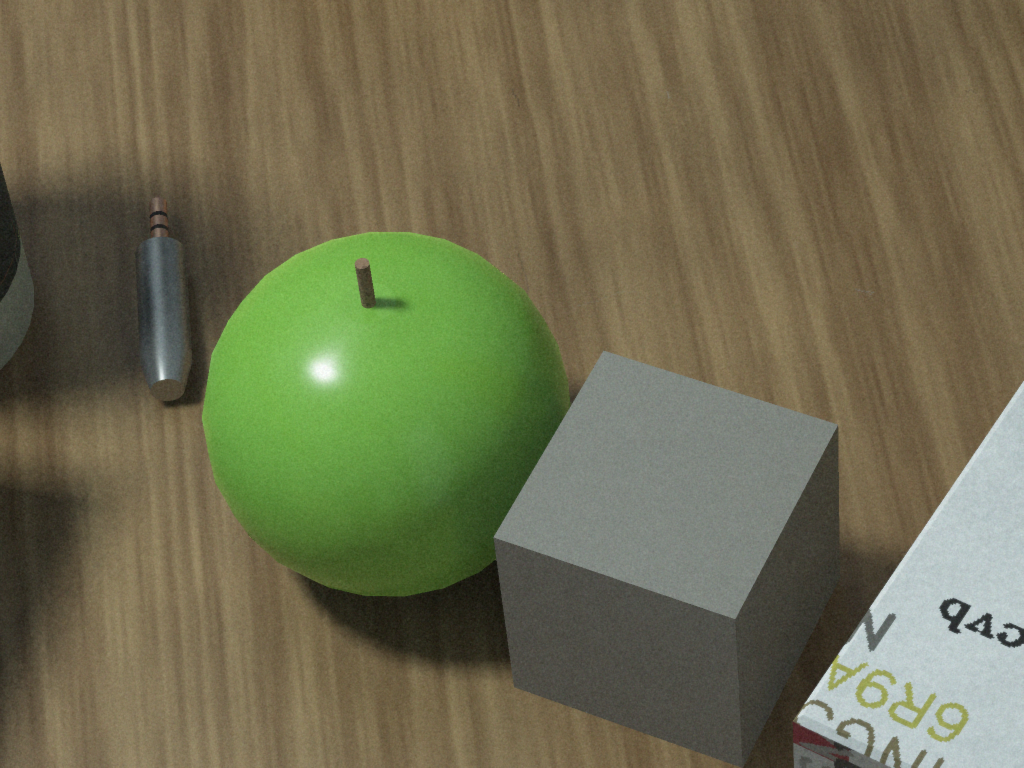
the plug at column 163, row 308 z distance from camera (inches): 26.3
pixel column 1009, row 435 camera range (inches): 15.3
the block at column 671, row 556 depth estimate (inches): 22.8
pixel column 363, row 560 distance from viewpoint (inches): 23.7
pixel column 491, row 358 vs pixel column 966, row 507 farther: pixel column 491, row 358
depth of pixel column 445, row 645 (inches): 24.6
